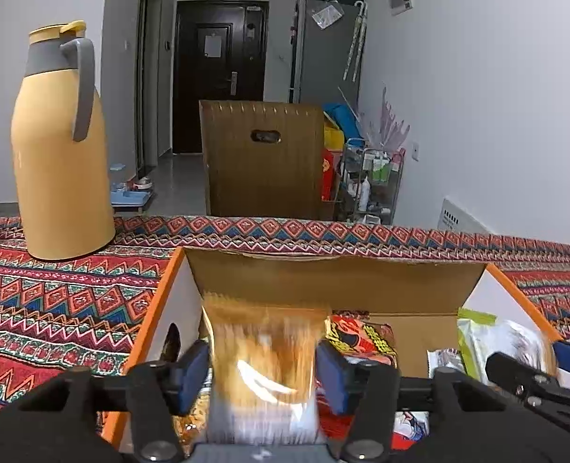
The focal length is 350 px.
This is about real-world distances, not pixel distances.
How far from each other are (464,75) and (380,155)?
26.31 inches

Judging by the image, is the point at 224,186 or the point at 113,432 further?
the point at 224,186

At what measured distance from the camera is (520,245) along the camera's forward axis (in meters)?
0.595

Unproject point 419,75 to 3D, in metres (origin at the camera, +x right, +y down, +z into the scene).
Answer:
(0.746, -0.868, 1.706)

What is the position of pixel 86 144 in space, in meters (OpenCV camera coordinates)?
(-0.242, -0.112, 0.376)

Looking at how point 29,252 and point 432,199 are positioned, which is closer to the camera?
point 29,252

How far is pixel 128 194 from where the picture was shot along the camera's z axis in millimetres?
2573

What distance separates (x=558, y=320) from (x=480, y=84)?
1154 mm

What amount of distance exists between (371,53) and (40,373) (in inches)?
111.83

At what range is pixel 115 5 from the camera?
6.913ft

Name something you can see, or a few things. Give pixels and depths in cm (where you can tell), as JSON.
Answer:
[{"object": "tall yellow thermos jug", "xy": [57, 159], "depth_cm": 35.5}, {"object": "patterned tablecloth", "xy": [10, 300], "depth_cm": 30.5}, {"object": "blurred orange-brown snack packet", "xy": [264, 352]}, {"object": "open cardboard box", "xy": [330, 276], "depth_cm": 33.6}]

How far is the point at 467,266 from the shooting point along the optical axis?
13.44 inches

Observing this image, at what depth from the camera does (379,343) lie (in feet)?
0.920

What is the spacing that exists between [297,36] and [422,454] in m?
3.069

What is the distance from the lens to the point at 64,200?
1.238ft

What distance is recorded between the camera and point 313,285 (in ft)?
1.110

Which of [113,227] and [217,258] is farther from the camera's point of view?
[113,227]

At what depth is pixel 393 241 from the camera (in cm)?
54.0
